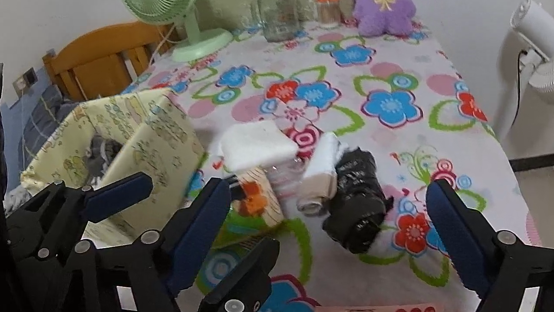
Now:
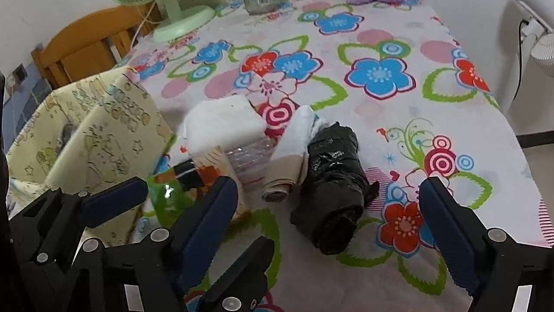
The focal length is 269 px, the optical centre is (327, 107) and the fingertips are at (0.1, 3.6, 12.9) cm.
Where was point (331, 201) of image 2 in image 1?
[358, 210]
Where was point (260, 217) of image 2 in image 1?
[293, 225]
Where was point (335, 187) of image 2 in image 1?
[361, 199]
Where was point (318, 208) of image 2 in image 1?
[347, 217]
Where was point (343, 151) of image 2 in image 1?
[365, 171]
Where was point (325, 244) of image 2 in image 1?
[353, 245]
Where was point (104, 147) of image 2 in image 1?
[150, 161]
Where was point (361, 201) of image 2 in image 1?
[383, 209]
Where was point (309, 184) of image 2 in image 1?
[337, 198]
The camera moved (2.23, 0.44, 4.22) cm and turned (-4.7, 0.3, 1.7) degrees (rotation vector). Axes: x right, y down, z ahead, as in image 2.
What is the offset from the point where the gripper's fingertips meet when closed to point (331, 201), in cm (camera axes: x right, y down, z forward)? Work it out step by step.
In image 1: (358, 210)
Lens distortion: too large to triangulate
Depth ≈ 14.1 cm
Right of the camera ≈ 0.2 cm
Down from the camera ≈ 5.1 cm
Offset = (right, down, depth) − fingertips = (0.2, 5.1, 14.1) − (0.1, 3.6, 12.9) = (0.1, 1.5, 1.2) cm
Would closing now pinch that exact spot? maybe
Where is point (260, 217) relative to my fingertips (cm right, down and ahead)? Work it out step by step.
In image 1: (293, 225)
Lens distortion: too large to triangulate
Depth ≈ 18.6 cm
Right of the camera ≈ -5.0 cm
Down from the camera ≈ 8.2 cm
Offset = (right, down, depth) − fingertips = (-5.0, 8.2, 18.6) − (0.1, 3.6, 12.9) = (-5.1, 4.6, 5.7) cm
Would closing now pinch that exact spot? no
